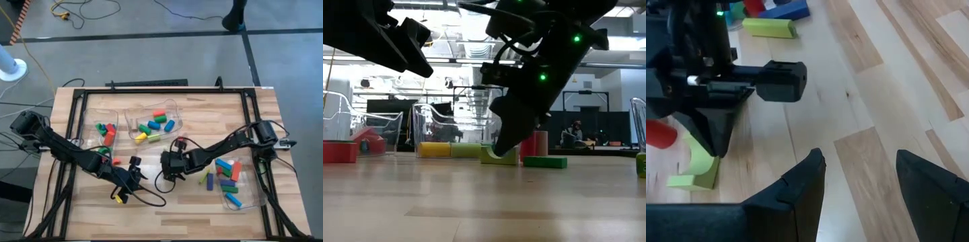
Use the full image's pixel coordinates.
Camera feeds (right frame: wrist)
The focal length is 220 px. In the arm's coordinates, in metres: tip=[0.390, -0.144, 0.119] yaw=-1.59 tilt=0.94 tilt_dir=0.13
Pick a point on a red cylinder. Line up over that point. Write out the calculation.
Red cylinder: at (646, 132)
Where the gripper would land: (875, 206)
Offset right in the image ≈ -0.240 m
Offset up in the image ≈ 0.077 m
Image right, in the arm's axes = (cos(yaw), sin(yaw)) = (cos(-1.59), sin(-1.59)) = (-0.019, -1.000)
Image up, in the arm's axes = (-sin(yaw), cos(yaw)) = (1.000, -0.019)
Move = offset right · image right + offset up · image up = -0.240 · (-0.019, -1.000) + 0.077 · (1.000, -0.019) = (0.082, 0.239) m
Target = tip + move = (0.390, -0.144) + (0.082, 0.239) = (0.472, 0.095) m
Distance to move = √(0.082² + 0.239²) = 0.253 m
Lined up before the move (within 0.02 m)? 0.253 ≥ 0.02, so no
